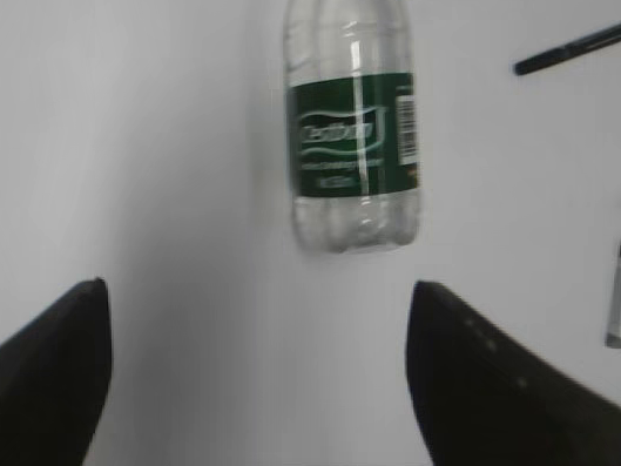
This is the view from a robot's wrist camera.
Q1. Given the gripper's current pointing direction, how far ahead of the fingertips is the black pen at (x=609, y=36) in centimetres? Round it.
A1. 23 cm

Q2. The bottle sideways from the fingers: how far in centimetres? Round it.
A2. right: 4 cm

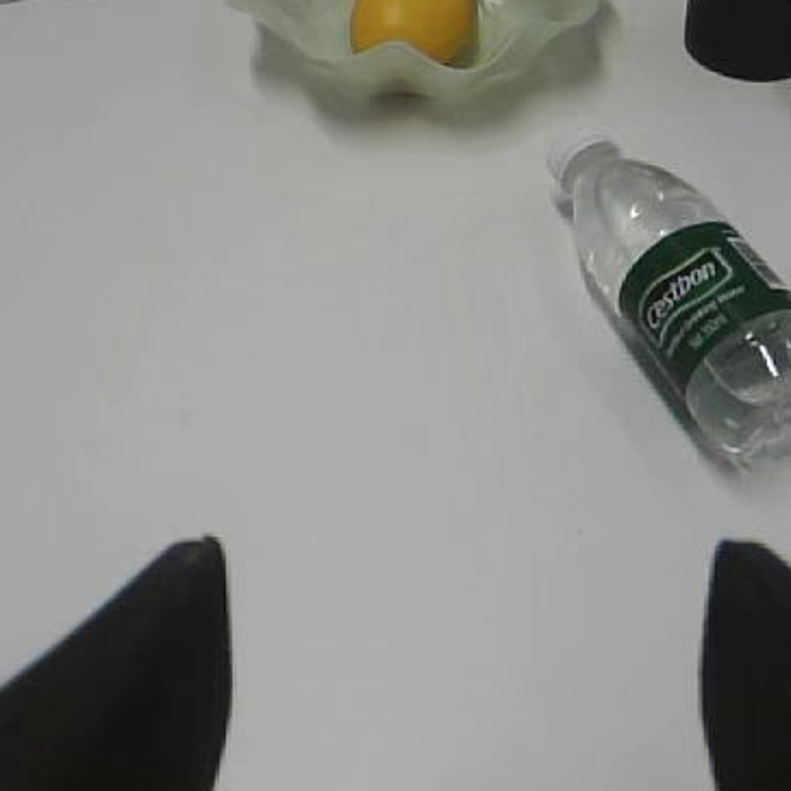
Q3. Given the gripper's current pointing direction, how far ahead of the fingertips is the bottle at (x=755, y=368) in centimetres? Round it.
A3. 26 cm

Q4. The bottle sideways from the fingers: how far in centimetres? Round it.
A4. right: 11 cm

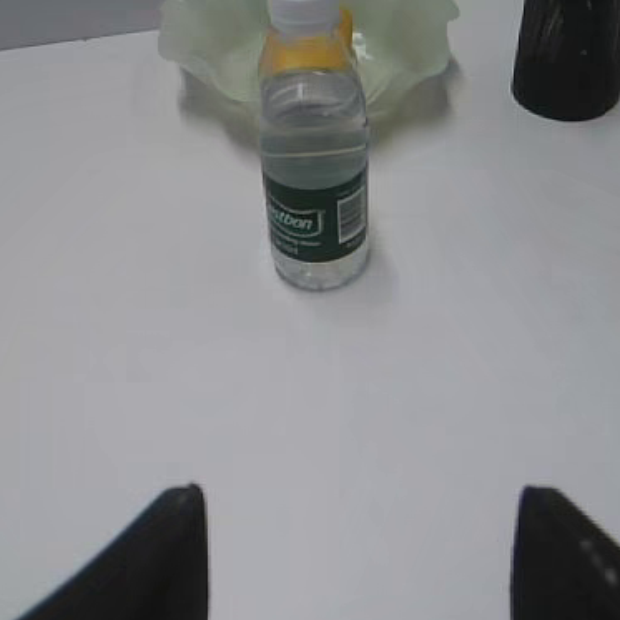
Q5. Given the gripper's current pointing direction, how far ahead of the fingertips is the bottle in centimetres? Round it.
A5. 31 cm

